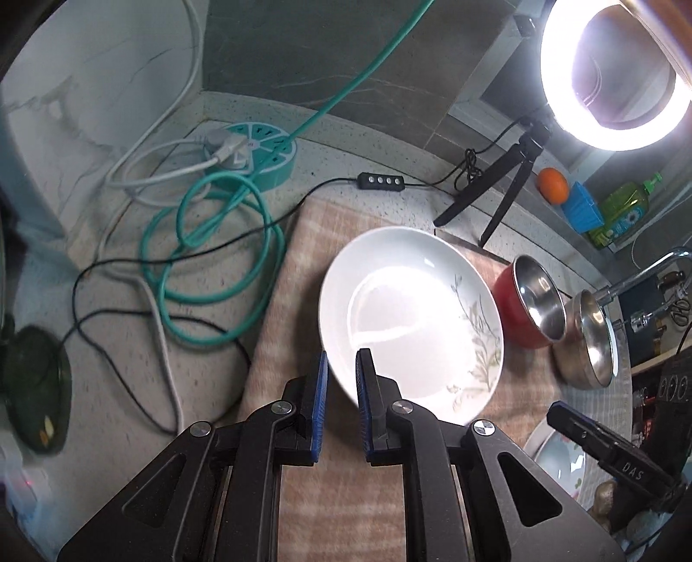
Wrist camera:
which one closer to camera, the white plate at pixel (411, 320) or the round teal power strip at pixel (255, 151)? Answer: white plate
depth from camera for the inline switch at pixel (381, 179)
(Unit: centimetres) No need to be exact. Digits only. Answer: 33
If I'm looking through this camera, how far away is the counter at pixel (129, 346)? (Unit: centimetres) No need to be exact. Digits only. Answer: 17
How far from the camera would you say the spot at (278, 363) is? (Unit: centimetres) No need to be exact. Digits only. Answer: 18
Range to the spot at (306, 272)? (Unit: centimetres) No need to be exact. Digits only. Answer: 22
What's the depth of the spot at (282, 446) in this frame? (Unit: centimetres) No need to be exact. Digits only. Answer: 7
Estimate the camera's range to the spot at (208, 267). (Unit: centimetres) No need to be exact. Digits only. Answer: 23
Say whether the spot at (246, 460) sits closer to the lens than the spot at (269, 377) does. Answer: Yes.
